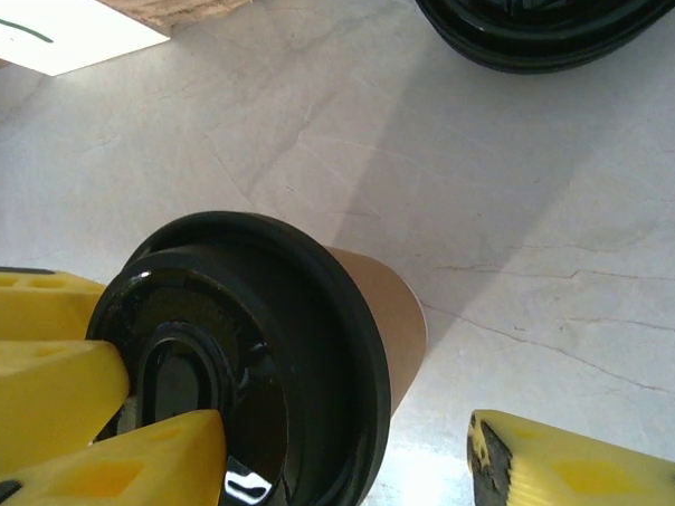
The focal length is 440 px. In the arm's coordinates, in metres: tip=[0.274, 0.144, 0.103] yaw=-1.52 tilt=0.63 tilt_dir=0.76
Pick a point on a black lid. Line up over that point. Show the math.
Black lid: pixel (229, 315)
Where the gripper would land: (345, 432)
Error right in the image ≈ -0.022 m
Error up in the image ≈ 0.025 m
Image right, in the arm's axes = (cos(yaw), sin(yaw)) = (cos(-1.52), sin(-1.52)) = (0.051, -0.999)
Image up, in the arm's axes = (-sin(yaw), cos(yaw)) = (0.999, 0.051)
Move = error right × image right + error up × image up = -0.022 × (0.051, -0.999) + 0.025 × (0.999, 0.051) = (0.024, 0.023) m
Target = tip + move = (0.274, 0.144) + (0.024, 0.023) = (0.298, 0.167) m
Distance to move = √(0.024² + 0.023²) = 0.033 m
Lined up to begin with (within 0.02 m)? 0.033 ≥ 0.02, so no
